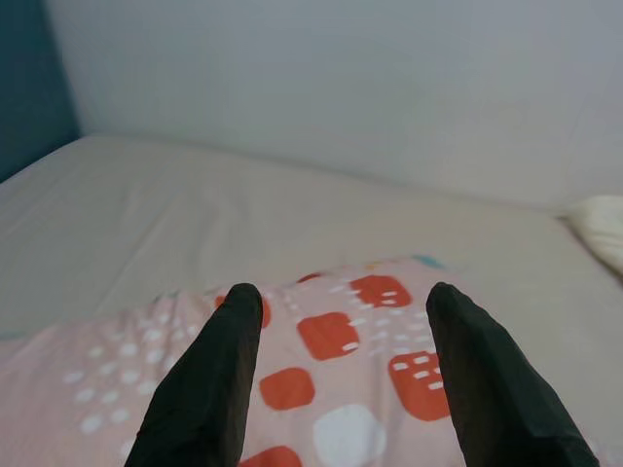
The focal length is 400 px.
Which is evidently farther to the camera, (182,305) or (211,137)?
(211,137)

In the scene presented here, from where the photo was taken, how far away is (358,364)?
0.376m

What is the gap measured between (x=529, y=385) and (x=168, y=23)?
1.009 m

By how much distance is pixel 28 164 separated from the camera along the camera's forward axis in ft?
3.002

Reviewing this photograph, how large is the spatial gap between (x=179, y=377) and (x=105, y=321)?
0.387 metres

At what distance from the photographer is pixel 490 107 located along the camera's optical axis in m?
0.863

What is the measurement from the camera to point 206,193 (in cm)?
86.1

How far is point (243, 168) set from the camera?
37.25 inches

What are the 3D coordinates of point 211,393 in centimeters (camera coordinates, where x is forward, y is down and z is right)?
(6.5, 2.6, -1.7)

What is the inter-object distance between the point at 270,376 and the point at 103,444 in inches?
5.38

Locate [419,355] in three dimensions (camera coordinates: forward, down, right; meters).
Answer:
(0.396, 0.120, 0.103)

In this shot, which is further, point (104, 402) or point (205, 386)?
point (104, 402)

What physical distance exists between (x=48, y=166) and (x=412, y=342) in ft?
2.942

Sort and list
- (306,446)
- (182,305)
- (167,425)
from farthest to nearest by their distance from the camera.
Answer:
(182,305) > (306,446) > (167,425)

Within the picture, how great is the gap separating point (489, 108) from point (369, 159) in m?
0.286

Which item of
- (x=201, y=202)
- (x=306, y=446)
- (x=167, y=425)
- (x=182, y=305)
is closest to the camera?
(x=167, y=425)

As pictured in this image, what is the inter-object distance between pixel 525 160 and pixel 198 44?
0.793m

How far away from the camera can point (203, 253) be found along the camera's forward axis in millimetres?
719

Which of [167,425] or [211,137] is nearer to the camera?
[167,425]

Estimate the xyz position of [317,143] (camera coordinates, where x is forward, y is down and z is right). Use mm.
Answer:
(972, -225, 6)

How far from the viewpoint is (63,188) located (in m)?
0.842

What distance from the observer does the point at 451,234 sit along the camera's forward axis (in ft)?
2.749

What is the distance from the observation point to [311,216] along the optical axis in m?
0.833
